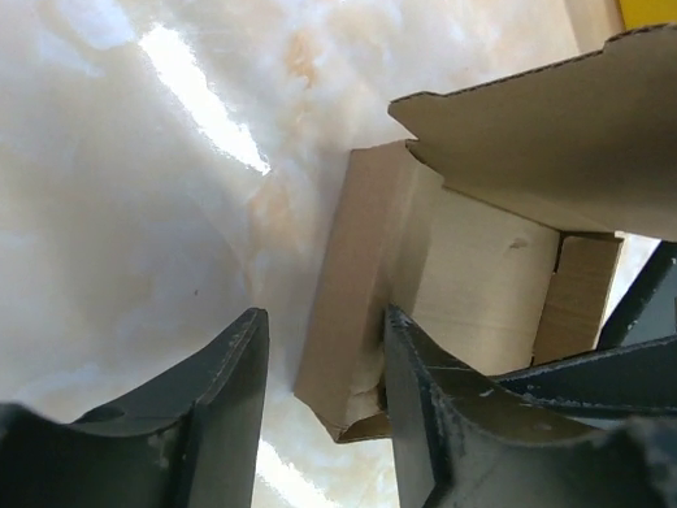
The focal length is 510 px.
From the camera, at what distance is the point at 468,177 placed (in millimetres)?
168

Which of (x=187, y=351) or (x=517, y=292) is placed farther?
(x=517, y=292)

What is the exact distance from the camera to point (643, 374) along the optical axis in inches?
4.34

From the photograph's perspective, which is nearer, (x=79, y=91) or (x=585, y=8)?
(x=79, y=91)

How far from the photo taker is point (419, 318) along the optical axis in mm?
191

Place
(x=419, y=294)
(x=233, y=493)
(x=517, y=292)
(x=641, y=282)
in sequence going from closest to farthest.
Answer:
(x=233, y=493), (x=419, y=294), (x=517, y=292), (x=641, y=282)

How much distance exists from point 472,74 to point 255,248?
0.106 metres

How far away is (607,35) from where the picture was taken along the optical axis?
0.234 meters

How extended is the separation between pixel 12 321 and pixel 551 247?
0.669 feet

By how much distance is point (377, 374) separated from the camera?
15.1 cm

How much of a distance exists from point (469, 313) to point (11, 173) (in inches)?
6.43

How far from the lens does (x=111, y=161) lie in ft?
0.402

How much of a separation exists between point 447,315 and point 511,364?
0.052 metres

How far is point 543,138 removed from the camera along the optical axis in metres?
0.126

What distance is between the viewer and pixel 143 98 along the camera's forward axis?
12.4cm

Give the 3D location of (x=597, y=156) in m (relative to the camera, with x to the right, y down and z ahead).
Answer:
(0.066, -0.025, 0.131)

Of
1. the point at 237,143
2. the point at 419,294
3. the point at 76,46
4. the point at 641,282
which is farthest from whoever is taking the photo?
the point at 641,282

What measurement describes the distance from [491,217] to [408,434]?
12.3cm

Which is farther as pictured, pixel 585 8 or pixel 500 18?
pixel 585 8

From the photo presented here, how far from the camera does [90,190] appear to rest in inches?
4.75

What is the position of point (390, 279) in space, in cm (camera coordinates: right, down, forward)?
(1.5, 0.7, 14.7)

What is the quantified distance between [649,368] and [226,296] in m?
0.106

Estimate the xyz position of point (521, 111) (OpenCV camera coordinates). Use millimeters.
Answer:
(41, -32, 115)
